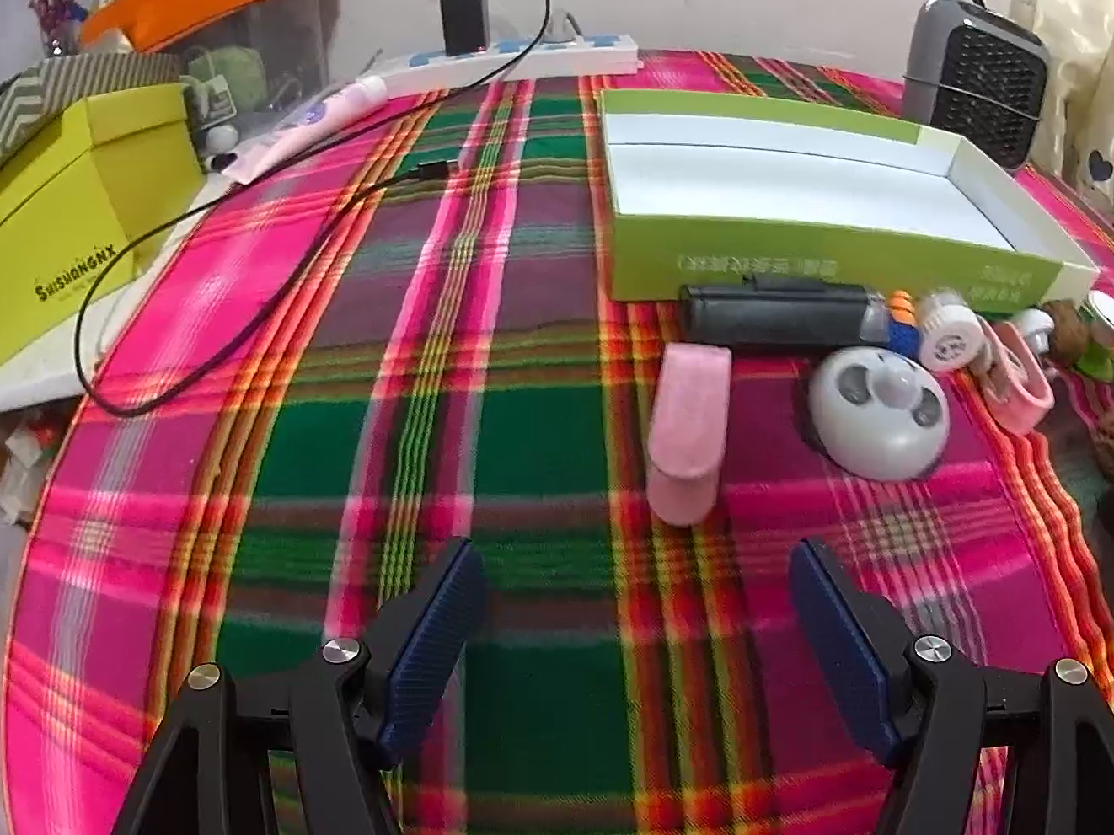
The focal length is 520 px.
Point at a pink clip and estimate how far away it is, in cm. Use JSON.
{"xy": [688, 424], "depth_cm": 12.1}
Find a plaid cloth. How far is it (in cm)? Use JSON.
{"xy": [637, 755], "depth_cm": 9.4}
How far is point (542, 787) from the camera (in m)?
0.088
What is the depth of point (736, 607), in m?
0.115
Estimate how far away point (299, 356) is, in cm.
16.2
